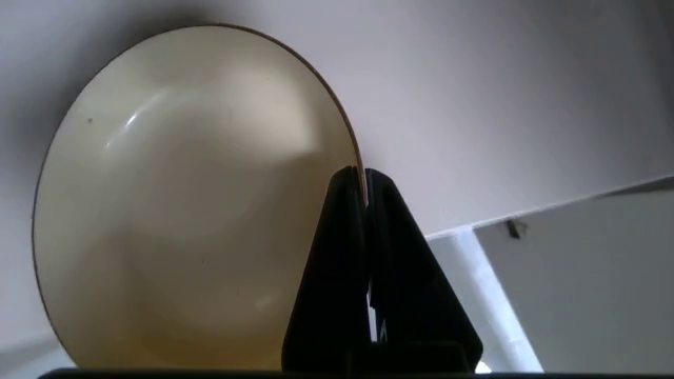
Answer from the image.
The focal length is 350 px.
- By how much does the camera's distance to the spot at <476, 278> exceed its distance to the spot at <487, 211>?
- 38.2 centimeters
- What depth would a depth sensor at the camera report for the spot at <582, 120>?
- 17.2 centimeters
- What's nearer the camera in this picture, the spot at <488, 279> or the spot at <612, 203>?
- the spot at <612, 203>
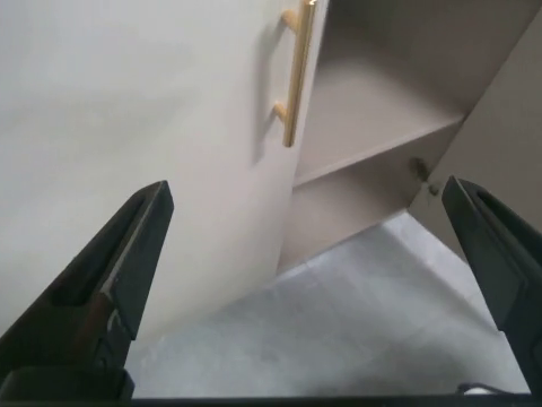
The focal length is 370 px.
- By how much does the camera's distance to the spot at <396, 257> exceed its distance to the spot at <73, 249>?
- 61.1 centimeters
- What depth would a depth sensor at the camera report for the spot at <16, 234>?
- 30.7 centimeters
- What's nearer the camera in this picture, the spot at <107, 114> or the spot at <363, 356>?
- the spot at <107, 114>
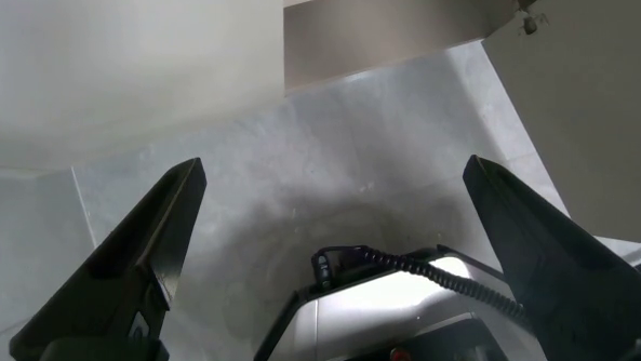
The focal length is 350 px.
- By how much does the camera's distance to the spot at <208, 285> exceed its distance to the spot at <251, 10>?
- 41.6 centimeters
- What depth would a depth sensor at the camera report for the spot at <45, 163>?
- 54.0 centimeters
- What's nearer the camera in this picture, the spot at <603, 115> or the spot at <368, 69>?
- the spot at <603, 115>
